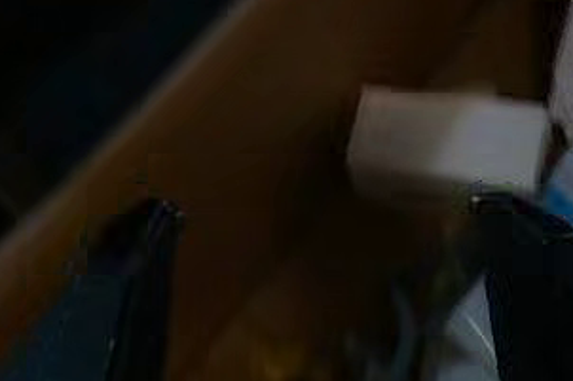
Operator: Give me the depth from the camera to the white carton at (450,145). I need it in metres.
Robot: 0.363 m
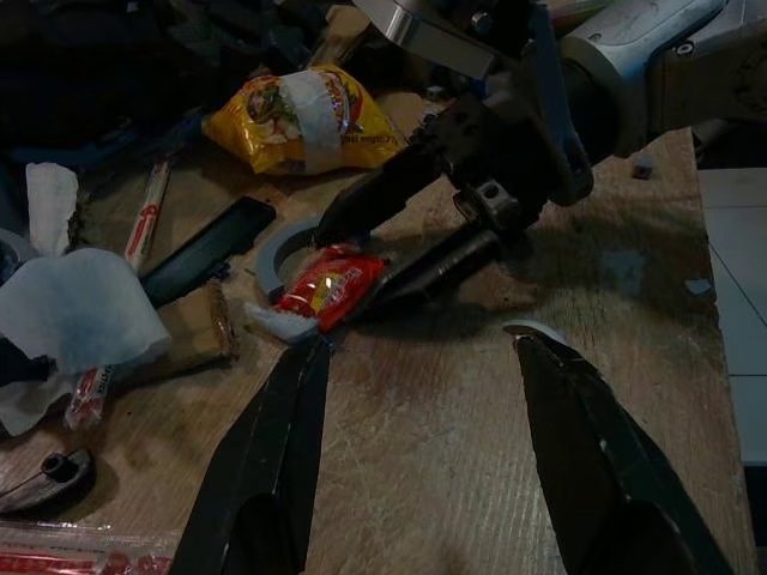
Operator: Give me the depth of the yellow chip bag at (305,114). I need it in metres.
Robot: 0.287 m
